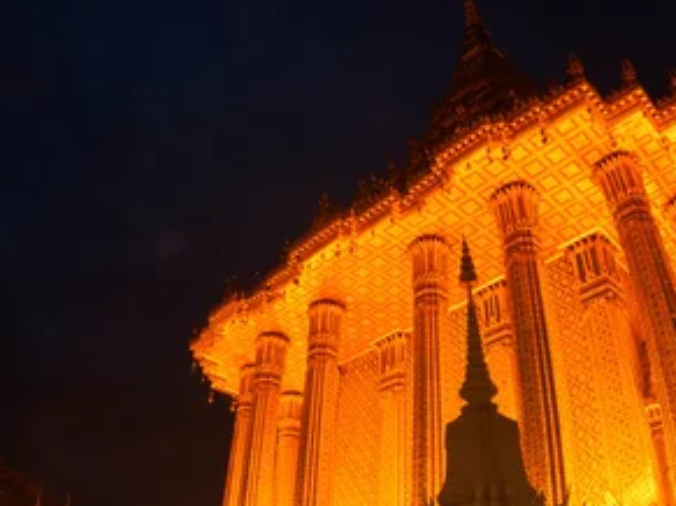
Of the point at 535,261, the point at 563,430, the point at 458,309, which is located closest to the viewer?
the point at 563,430

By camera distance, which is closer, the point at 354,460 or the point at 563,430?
the point at 563,430

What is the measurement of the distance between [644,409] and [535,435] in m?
4.10

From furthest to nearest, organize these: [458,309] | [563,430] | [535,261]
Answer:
1. [458,309]
2. [535,261]
3. [563,430]

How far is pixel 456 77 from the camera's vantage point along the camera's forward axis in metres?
22.7

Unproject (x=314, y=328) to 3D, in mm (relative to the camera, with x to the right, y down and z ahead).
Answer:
(-535, 1946, 16984)

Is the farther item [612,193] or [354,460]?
[354,460]

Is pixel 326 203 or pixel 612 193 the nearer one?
pixel 612 193

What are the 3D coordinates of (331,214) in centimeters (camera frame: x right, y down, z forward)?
(-11, -91, 1680)

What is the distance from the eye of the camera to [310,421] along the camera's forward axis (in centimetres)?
1575

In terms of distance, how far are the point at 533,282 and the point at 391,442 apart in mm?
6682

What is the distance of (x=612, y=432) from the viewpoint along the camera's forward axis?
12.8 meters

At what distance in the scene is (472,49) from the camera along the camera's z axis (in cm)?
2277

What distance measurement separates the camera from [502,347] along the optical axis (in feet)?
48.8

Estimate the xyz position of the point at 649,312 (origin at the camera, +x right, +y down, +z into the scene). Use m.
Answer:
(5.09, 0.97, 10.51)

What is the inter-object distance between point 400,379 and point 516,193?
21.4 ft

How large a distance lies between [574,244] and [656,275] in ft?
13.8

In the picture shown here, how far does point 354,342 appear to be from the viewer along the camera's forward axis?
19.2 meters

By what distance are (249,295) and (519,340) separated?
875 cm

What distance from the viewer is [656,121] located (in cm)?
1212

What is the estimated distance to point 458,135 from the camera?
13.7 metres

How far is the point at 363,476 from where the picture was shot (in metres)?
17.4

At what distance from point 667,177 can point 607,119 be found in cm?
221
